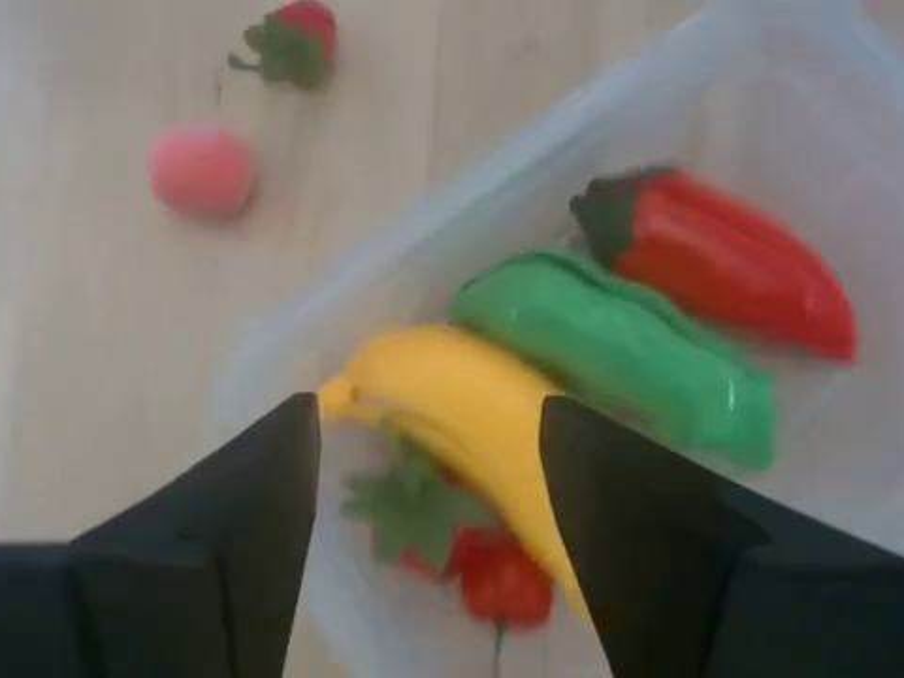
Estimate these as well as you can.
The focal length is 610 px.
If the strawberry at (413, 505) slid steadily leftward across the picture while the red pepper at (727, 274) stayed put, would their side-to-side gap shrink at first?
no
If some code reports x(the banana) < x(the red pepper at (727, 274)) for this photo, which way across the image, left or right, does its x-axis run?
right
